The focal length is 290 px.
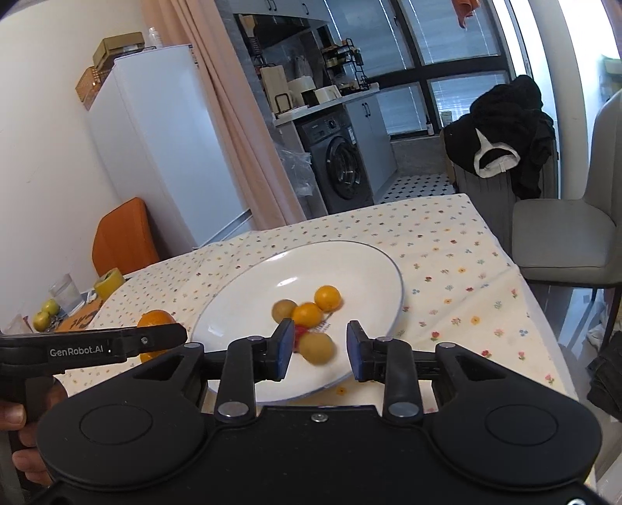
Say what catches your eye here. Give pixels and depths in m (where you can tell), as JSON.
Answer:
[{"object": "glass", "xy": [66, 291]}, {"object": "brown round fruit", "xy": [317, 347], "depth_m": 0.224}, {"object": "grey chair", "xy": [564, 241], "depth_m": 0.633}, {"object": "yellow tape roll", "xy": [109, 282], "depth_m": 0.529}]

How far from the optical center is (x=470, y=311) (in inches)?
8.04

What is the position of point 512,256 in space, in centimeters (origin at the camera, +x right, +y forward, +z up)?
(55.0, 69.5, 0.2)

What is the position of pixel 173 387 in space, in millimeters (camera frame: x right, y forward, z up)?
(-36, 60, -33)

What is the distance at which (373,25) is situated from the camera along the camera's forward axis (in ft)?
6.55

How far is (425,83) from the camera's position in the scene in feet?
6.90

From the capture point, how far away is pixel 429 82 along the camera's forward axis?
2090mm

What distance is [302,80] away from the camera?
1843 millimetres

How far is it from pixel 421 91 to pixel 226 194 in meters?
2.07

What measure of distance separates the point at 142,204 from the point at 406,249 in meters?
1.13

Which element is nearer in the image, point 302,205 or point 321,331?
point 321,331

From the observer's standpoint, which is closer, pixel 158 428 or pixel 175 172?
pixel 158 428

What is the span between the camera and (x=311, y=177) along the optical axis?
5.078 ft

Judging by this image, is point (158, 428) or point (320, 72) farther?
point (320, 72)

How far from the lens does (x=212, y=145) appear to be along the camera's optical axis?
109.6 cm

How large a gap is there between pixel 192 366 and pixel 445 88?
2750 mm

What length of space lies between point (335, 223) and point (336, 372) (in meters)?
0.29

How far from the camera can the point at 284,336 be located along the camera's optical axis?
0.365 ft
